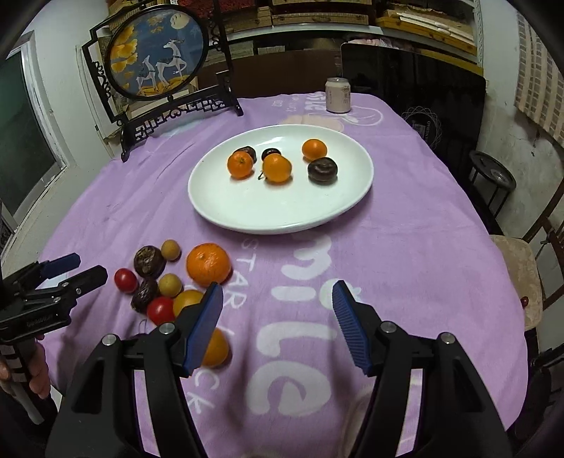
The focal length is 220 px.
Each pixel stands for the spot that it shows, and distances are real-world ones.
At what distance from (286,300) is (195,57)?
64.6 centimetres

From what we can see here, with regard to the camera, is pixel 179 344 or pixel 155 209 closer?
pixel 179 344

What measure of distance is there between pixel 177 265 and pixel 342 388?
8.39 inches

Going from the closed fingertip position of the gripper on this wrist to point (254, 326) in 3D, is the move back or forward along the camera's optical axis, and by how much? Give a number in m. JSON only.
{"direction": "forward", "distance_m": 0.050}

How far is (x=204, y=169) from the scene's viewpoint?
0.314 metres

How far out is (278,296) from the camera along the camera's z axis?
0.195 m

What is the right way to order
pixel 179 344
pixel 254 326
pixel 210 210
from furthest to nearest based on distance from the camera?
pixel 210 210 > pixel 254 326 > pixel 179 344

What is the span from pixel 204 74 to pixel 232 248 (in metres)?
1.308

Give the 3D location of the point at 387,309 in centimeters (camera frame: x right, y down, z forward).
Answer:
(9.6, 7.0, 16.6)

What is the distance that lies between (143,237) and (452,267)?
38.9 cm

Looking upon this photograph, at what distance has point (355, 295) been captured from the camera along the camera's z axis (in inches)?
7.13

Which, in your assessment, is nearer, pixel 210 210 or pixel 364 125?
pixel 210 210

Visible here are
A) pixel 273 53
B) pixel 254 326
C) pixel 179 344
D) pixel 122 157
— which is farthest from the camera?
pixel 273 53

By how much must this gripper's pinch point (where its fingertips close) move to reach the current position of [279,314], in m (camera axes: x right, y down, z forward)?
(-0.002, 0.039, 0.053)

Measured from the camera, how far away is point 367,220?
23.8 cm

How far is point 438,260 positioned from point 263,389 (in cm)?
21.0

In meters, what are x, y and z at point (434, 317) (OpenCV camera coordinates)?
(0.141, 0.079, 0.148)

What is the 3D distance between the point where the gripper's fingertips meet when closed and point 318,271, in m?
0.084

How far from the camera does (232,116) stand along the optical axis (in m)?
0.559

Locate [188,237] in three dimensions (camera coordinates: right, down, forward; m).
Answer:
(-0.116, 0.010, 0.259)

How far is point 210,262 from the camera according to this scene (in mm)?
194

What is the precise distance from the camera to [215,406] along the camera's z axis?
0.128 metres

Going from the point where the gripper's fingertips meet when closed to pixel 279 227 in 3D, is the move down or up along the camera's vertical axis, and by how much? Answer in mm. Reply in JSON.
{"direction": "up", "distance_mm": 39}

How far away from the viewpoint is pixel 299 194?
0.905 feet

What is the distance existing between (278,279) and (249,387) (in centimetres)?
10.6

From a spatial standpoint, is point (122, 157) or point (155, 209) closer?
point (155, 209)

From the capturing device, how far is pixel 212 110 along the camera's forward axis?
0.577 meters
